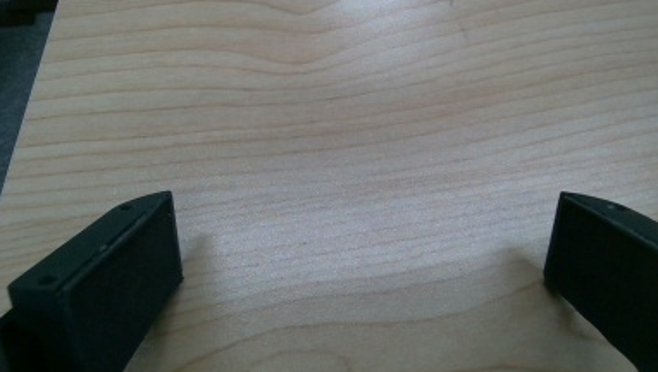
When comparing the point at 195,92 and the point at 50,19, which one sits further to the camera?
the point at 50,19

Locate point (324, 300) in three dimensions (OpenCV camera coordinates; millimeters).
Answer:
(-1, 29, 94)

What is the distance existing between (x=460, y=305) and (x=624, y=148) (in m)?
0.073

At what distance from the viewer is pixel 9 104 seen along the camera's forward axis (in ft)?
3.446

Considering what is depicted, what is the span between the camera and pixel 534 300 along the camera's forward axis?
9.3 cm

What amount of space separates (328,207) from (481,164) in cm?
4.7

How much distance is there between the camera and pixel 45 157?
0.112m

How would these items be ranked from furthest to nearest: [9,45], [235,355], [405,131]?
[9,45]
[405,131]
[235,355]

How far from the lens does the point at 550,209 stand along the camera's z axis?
0.342ft

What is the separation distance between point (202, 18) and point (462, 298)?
5.05 inches

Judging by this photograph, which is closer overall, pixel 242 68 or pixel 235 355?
pixel 235 355

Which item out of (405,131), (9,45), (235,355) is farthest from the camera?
(9,45)

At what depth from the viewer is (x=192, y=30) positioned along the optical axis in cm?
13.4

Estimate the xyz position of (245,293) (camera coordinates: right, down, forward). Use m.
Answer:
(-0.021, 0.027, 0.094)

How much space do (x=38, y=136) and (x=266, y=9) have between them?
8.7 centimetres

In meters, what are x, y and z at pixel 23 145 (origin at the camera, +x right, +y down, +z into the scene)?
(-0.094, -0.012, 0.114)

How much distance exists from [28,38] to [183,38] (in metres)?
1.435

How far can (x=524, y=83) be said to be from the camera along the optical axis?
12.3 centimetres

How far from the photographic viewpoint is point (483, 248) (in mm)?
99

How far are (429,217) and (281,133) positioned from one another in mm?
50

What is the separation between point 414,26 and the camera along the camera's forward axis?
13.5 centimetres

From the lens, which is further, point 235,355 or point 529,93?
point 529,93

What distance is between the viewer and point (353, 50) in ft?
0.425
